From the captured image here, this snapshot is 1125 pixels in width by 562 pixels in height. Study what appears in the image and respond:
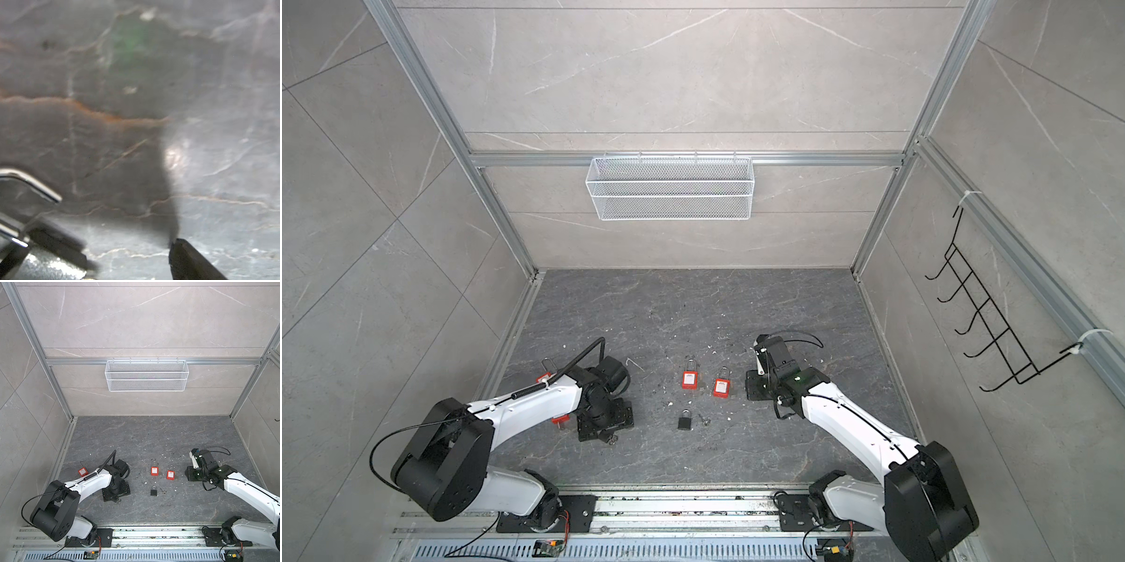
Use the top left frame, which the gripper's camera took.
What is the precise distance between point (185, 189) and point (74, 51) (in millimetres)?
66

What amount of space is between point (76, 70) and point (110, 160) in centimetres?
3.2

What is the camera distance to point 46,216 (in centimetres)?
8.0

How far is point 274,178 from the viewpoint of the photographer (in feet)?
0.332

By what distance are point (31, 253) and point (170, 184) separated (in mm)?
63

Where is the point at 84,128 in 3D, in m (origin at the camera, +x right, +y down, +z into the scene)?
(-0.019, -0.004, 0.067)

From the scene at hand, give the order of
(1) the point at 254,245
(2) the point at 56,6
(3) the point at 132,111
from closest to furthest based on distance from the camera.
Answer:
(2) the point at 56,6 < (3) the point at 132,111 < (1) the point at 254,245

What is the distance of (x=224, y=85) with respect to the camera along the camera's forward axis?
0.243 ft

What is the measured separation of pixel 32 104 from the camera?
58 mm

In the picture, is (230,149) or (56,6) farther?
(230,149)

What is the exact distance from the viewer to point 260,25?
68 millimetres

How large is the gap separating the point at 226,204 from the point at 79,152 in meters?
0.067

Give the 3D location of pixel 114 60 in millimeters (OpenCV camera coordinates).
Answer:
(-8, -22, 60)

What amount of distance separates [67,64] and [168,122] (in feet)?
0.124

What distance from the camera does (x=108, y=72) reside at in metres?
0.061

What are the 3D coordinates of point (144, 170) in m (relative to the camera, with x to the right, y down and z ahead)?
(0.001, 0.011, 0.082)

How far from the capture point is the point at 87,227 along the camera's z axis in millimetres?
89

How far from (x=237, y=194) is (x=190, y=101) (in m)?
0.048

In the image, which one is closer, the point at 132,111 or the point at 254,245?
the point at 132,111

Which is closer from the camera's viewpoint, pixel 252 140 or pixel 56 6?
pixel 56 6

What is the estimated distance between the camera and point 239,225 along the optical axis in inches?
4.38

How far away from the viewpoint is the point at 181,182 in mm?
90

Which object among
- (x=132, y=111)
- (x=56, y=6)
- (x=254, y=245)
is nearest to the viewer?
(x=56, y=6)
